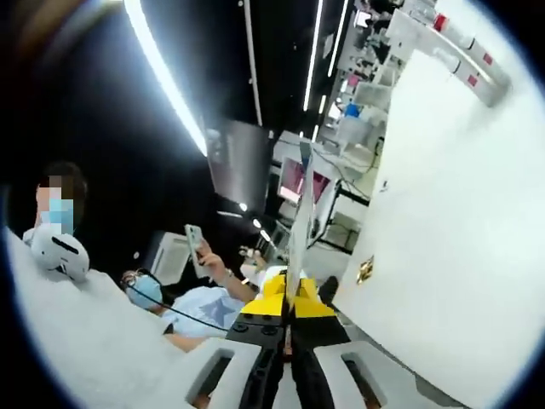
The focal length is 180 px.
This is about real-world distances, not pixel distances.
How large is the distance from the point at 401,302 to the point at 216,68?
9.577 ft

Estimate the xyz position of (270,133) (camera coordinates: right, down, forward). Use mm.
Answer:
(-51, -291, 606)

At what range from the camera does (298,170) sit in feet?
2.510

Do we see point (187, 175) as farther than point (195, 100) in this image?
Yes

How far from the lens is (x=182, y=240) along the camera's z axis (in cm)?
248.6

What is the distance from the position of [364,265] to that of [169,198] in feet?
8.770

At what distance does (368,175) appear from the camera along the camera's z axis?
3.239 metres

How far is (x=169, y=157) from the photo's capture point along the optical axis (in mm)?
1951

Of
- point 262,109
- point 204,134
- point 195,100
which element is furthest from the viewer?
point 262,109

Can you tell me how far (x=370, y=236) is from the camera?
0.461 metres

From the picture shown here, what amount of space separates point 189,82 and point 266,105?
7.335 feet

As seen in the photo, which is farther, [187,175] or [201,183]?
[201,183]

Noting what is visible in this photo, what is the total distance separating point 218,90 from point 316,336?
297.6 centimetres

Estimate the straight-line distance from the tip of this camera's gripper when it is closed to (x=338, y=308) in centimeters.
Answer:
39.2

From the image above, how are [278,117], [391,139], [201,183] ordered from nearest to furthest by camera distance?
[391,139] < [201,183] < [278,117]

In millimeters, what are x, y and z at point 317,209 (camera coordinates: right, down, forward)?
(154, -21, 837)

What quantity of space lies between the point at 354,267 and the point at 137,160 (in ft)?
7.502

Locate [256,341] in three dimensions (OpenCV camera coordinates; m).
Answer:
(-0.011, 0.053, 0.061)

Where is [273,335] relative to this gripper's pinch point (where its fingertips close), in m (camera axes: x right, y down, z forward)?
(-0.016, -0.003, -0.062)

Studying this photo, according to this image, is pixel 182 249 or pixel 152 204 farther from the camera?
pixel 182 249

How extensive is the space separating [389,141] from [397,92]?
0.372 metres

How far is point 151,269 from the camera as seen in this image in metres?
2.003

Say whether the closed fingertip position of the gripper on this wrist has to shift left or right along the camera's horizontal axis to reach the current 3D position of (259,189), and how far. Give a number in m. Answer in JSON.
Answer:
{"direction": "left", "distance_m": 0.141}

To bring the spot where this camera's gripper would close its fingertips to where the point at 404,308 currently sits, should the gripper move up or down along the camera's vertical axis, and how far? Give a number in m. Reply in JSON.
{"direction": "down", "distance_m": 0.085}

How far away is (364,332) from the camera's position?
275 millimetres

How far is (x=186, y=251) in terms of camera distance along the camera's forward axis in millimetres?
2671

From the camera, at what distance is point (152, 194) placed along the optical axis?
1939mm
